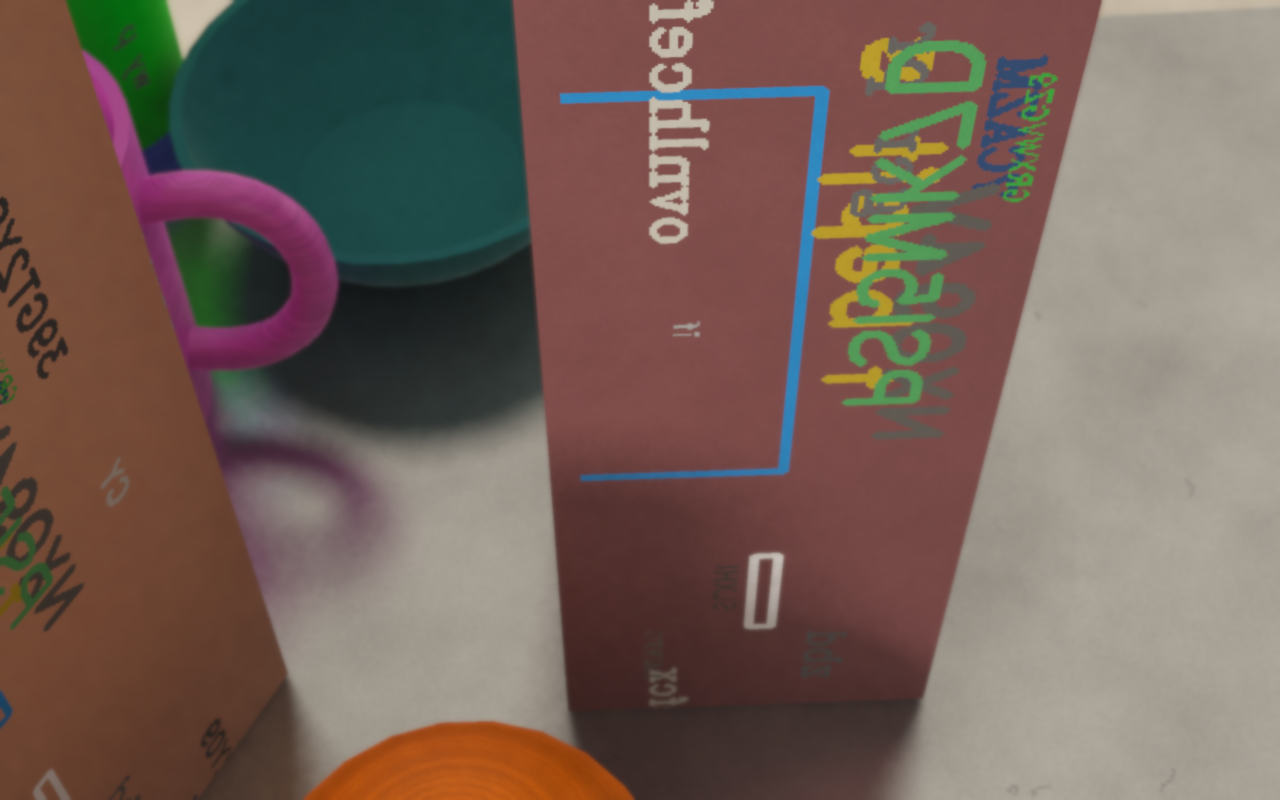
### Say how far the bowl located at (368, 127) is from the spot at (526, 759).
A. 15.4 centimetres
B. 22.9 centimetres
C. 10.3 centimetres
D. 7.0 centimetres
B

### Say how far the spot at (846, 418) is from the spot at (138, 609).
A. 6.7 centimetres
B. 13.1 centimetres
B

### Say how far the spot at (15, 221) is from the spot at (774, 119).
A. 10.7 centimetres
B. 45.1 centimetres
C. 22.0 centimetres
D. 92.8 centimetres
A

